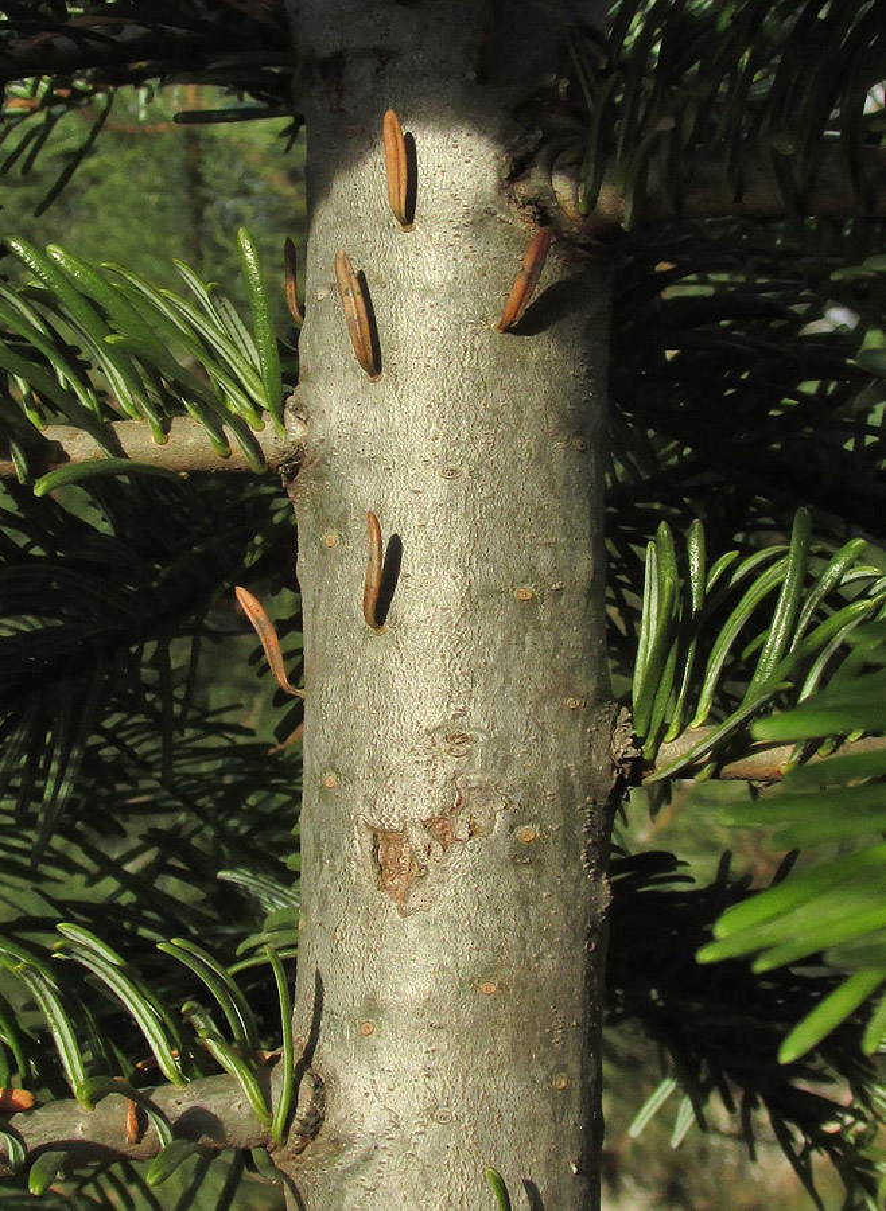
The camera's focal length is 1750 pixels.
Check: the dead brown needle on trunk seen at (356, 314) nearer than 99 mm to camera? no
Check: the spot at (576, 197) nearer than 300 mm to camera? yes
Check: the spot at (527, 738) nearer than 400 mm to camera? yes
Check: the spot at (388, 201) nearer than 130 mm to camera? no
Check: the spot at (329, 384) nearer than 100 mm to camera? no
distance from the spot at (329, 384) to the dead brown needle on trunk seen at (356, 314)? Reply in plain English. The Euclidean distance from the spot at (329, 384) to the dead brown needle on trunk seen at (356, 314) measures 11 mm.
